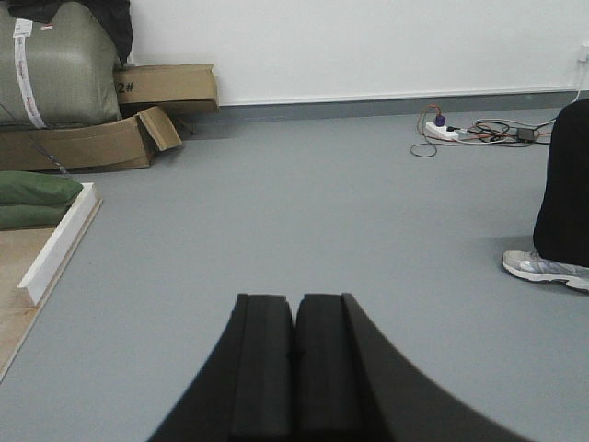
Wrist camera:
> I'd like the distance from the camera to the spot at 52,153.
~213.4 cm
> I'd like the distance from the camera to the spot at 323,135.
~254.0 cm
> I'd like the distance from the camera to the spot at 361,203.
~190.5 cm
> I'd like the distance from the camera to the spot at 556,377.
~116.6 cm
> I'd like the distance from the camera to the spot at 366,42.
~252.8 cm
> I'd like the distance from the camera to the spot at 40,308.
~141.1 cm
